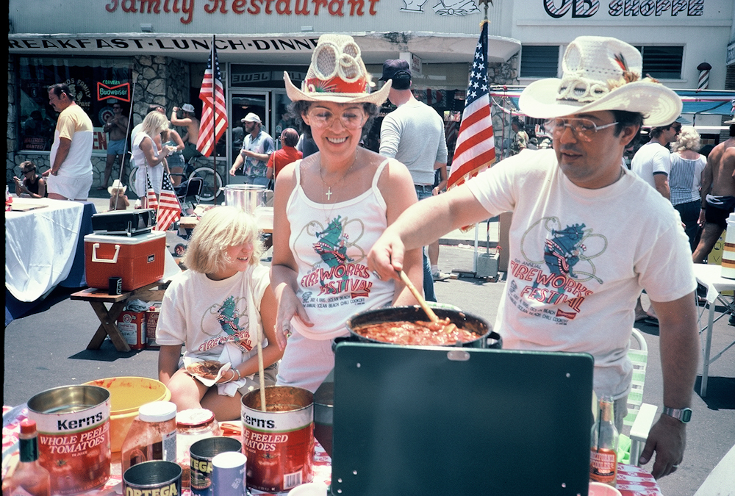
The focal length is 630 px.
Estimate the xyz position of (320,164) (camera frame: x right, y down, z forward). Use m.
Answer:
(-0.17, -0.31, 2.37)

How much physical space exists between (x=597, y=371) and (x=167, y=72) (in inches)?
635

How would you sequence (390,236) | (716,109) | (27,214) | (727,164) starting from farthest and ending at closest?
(716,109)
(727,164)
(27,214)
(390,236)

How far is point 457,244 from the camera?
420 inches

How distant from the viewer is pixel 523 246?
1931 mm

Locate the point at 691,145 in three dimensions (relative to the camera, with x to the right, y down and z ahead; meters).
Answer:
(3.96, -1.26, 7.75)

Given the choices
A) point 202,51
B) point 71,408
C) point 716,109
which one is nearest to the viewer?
point 71,408

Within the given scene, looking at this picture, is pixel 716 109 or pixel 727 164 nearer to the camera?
pixel 727 164

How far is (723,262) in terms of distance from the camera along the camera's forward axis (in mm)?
4562

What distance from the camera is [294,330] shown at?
238 centimetres

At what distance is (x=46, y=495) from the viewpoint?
4.64 ft

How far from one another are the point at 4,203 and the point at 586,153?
1.46m

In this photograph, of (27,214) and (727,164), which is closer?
(27,214)

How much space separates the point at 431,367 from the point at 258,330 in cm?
45

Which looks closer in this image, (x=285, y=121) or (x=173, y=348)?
(x=173, y=348)

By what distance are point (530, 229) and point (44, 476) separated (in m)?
1.43

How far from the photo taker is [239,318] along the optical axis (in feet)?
10.2

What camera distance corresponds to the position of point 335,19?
15.5 metres

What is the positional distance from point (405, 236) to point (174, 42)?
595 inches

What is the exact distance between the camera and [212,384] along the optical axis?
284cm

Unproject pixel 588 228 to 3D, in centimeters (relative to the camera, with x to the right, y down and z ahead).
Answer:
(64, -6, 184)

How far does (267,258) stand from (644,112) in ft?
24.4

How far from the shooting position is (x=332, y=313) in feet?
7.13
